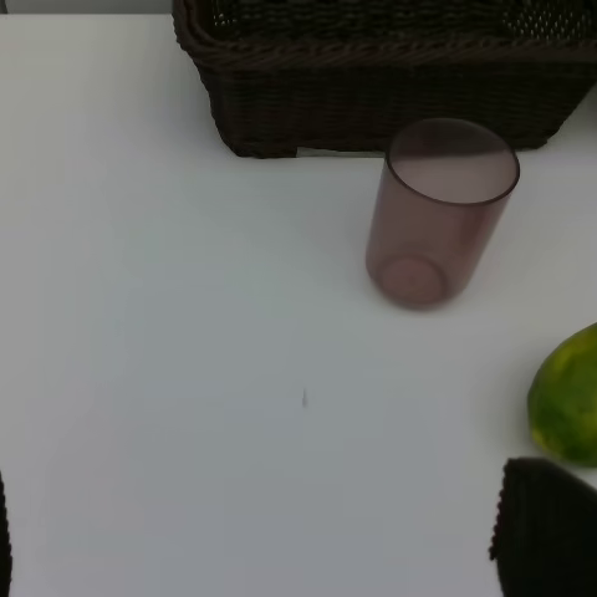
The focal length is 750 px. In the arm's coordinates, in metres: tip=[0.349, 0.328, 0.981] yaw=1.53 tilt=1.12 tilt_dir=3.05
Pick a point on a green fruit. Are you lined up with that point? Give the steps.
Green fruit: pixel (578, 396)
Spot straight below the gripper: below the picture
Gap right in the picture ≈ 0.172 m
Gap up in the picture ≈ 0.134 m
Picture right, in the arm's axes = (cos(yaw), sin(yaw)) = (cos(1.53), sin(1.53)) = (0.041, 0.999)
Picture up, in the arm's axes = (-sin(yaw), cos(yaw)) = (-0.999, 0.041)
Move = gap right · picture right + gap up · picture up = 0.172 · (0.041, 0.999) + 0.134 · (-0.999, 0.041) = (-0.127, 0.177) m
Goal = tip + move = (0.349, 0.328) + (-0.127, 0.177) = (0.222, 0.505) m
Length of the move = √((-0.127)² + 0.177²) = 0.218 m
Lined up (within 0.02 m)? 0.218 ≥ 0.02, so no
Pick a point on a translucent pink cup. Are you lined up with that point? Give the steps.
Translucent pink cup: pixel (438, 212)
Spot straight below the gripper: below the picture
Gap right in the picture ≈ 0.114 m
Gap up in the picture ≈ 0.218 m
Picture right, in the arm's axes = (cos(yaw), sin(yaw)) = (cos(1.53), sin(1.53)) = (0.041, 0.999)
Picture up, in the arm's axes = (-sin(yaw), cos(yaw)) = (-0.999, 0.041)
Move = gap right · picture right + gap up · picture up = 0.114 · (0.041, 0.999) + 0.218 · (-0.999, 0.041) = (-0.213, 0.123) m
Goal = tip + move = (0.349, 0.328) + (-0.213, 0.123) = (0.136, 0.451) m
Length of the move = √((-0.213)² + 0.123²) = 0.246 m
Lined up (within 0.02 m)? 0.246 ≥ 0.02, so no
